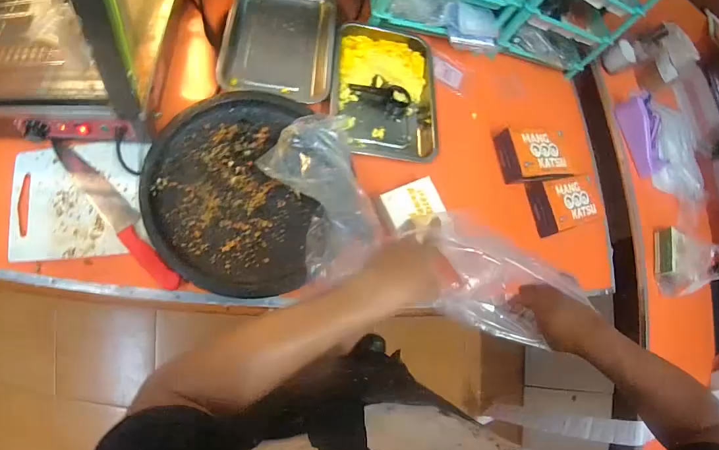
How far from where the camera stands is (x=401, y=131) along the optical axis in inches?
32.15

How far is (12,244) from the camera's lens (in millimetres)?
520

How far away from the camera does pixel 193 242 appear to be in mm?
592

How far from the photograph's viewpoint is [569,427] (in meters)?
0.944

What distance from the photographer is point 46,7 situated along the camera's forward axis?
26.6cm

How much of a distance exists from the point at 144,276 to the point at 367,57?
2.081ft

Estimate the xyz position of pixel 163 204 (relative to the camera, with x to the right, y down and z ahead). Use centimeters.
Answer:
(-31.1, -3.0, 59.3)

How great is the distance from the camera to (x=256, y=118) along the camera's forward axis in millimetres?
687

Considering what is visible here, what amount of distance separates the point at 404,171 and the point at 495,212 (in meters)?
0.227

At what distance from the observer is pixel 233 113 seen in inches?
26.54

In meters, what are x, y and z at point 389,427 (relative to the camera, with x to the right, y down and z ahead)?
(0.032, 0.188, 0.344)

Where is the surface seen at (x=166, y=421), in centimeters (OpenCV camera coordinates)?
(-14.3, 15.4, 25.9)

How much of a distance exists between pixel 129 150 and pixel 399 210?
1.609 ft

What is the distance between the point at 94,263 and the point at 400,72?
713mm

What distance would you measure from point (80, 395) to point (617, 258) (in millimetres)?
2043

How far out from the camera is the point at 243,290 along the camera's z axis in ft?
1.931

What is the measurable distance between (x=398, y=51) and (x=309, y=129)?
1.166ft

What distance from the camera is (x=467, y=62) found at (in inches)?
35.69
